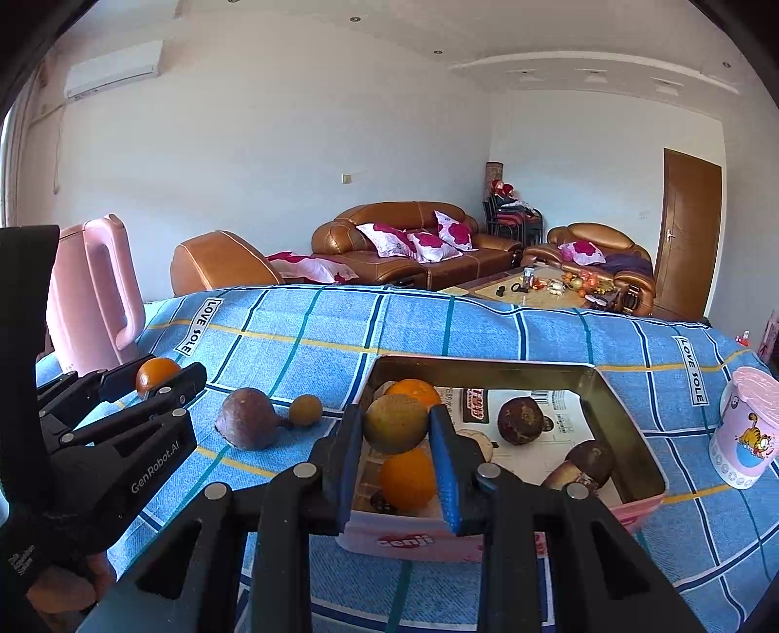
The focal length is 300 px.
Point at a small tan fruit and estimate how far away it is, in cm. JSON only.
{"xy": [306, 409], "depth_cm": 22.9}
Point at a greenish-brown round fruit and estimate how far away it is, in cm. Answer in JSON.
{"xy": [396, 423], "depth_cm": 11.2}
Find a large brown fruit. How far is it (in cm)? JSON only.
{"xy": [249, 418], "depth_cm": 19.0}
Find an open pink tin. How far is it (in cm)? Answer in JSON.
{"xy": [633, 434], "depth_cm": 14.9}
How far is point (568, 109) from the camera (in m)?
2.653
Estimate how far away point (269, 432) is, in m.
0.203
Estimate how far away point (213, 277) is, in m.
0.928
